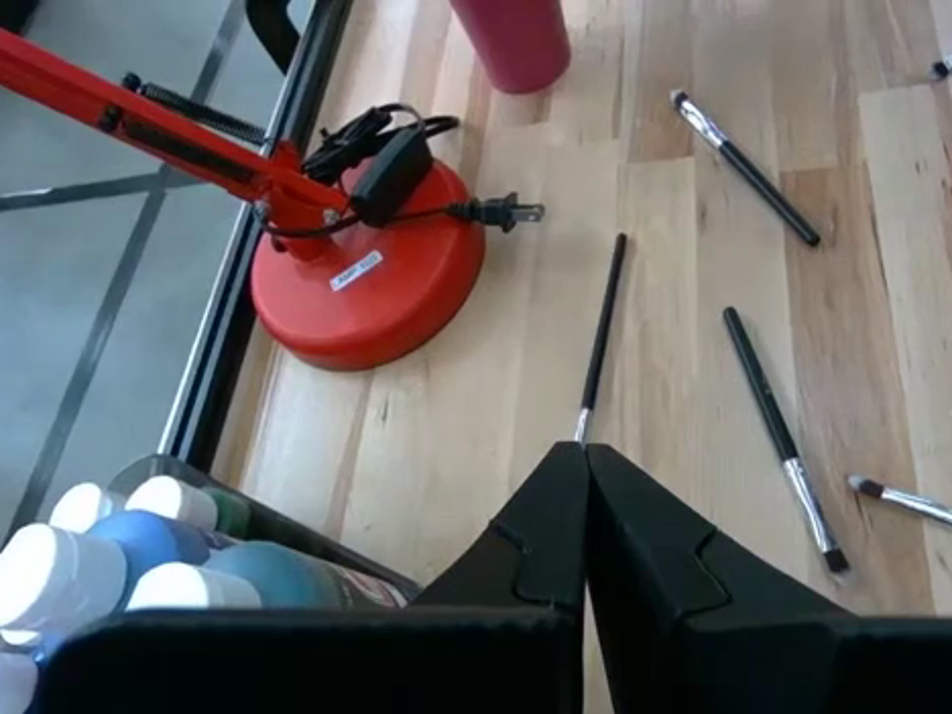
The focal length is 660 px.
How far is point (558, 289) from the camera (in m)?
0.363
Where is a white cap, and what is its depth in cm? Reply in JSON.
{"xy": [180, 586], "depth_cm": 15.8}
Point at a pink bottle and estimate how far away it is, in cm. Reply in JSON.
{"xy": [531, 31], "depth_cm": 40.1}
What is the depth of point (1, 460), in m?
1.660
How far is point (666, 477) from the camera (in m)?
0.302
